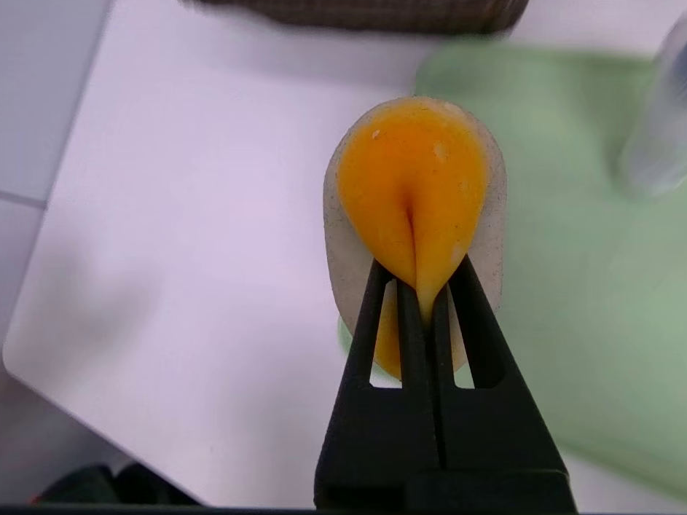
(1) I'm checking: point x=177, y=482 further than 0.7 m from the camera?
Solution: No.
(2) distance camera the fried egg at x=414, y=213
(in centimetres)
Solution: 9.6
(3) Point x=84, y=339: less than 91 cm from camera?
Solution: Yes.
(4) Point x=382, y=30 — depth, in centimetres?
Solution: 39.5
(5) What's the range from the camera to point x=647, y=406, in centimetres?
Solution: 28.1
